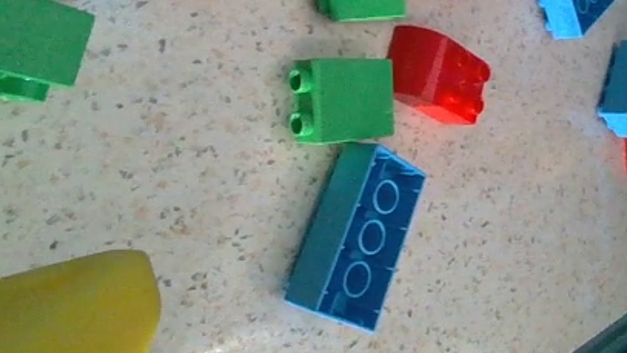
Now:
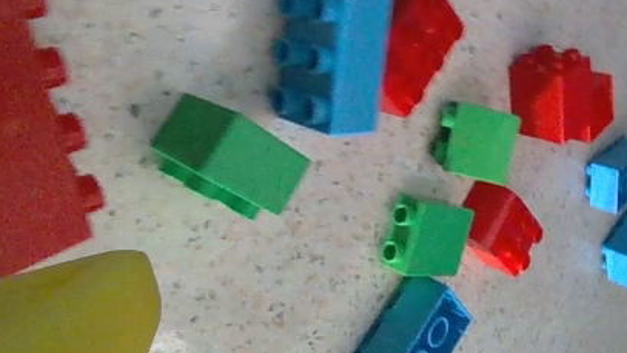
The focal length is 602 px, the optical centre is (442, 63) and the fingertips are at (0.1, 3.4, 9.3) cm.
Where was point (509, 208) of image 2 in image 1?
[443, 53]
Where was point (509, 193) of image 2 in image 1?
[438, 36]
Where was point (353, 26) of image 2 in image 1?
out of view
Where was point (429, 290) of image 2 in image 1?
[360, 155]
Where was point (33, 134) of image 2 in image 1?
out of view
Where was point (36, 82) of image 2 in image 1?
out of view
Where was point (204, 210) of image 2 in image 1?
[12, 119]
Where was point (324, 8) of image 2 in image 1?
out of view
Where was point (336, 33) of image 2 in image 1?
out of view
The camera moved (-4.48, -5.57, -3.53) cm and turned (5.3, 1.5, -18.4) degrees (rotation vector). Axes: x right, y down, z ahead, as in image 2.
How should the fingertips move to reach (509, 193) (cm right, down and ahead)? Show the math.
In image 1: (438, 36)
Lens distortion: small
Corrected for the turn = (438, 36) rotated by (-5.3, -1.5, 18.4) degrees = (422, 88)
Disparity in y = 88 - 193 = -105 px
Pixels from centre = 88 - 63 = 25 px
Depth = (focal length × move down - pixels from centre × move ahead) / disparity = (602 × (-5.57) - 25 × (-3.53)) / (-105) = (-3353.14 - (-88.25)) / (-105) = -3264.89 / (-105) = 31.1 cm
Right of the camera = (x - centre x) × depth / focal length = (509 - 442) × 31.1 / 602 = 3.5 cm
Down from the camera = (y - centre y) × depth / focal length = (193 - 63) × 31.1 / 602 = 6.7 cm
Offset = (right, down, depth) - fingertips = (3.5, 6.7, 31.1) - (0.1, 3.4, 9.3) = (3.4, 3.3, 21.8) cm
Between the fingers? no
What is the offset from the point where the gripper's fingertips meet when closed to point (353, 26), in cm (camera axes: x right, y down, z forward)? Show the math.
In image 1: out of view, so can't triangulate
Estimated depth ≈ 18.9 cm
Right of the camera = (x - centre x) × depth / focal length = (353 - 442) × 18.9 / 602 = -2.8 cm
Down from the camera = (y - centre y) × depth / focal length = (26 - 63) × 18.9 / 602 = -1.2 cm
Offset = (right, down, depth) - fingertips = (-2.8, -1.2, 18.9) - (0.1, 3.4, 9.3) = (-2.9, -4.6, 9.6) cm
Between the fingers? no
